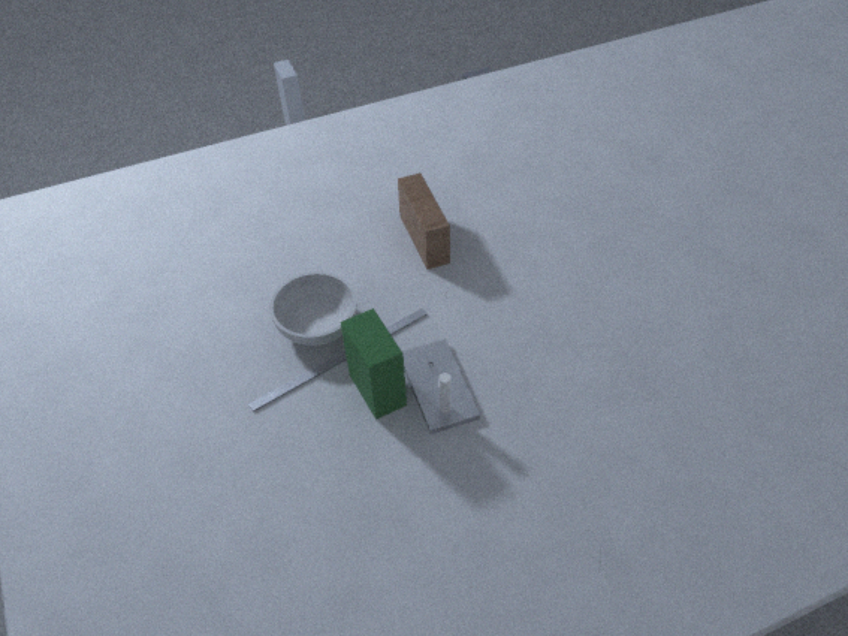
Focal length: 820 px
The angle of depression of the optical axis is 50 deg.
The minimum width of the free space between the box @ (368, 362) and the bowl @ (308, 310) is 3.8 cm.
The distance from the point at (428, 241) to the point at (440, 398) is 23.1 cm.
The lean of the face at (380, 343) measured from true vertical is 90 deg.
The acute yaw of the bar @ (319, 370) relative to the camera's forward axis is 56 deg.
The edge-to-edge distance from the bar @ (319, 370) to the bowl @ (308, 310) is 1.8 cm.
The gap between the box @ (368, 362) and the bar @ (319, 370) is 2.2 cm.
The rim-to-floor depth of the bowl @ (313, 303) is 3.7 cm.
